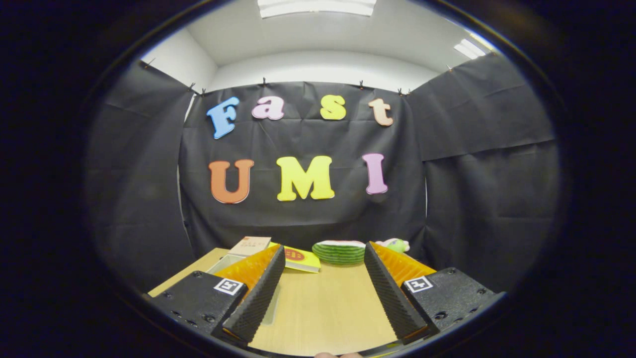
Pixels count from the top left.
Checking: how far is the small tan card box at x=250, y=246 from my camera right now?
67.5 cm

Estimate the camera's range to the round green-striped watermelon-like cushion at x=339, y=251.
65.4 cm

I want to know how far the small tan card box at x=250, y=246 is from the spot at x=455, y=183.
118.4 cm

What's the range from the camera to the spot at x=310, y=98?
101.8 cm

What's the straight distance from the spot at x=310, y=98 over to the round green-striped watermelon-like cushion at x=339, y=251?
112.4 cm

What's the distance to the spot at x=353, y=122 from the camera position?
102.1 cm

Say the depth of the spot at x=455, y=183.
68.0 cm

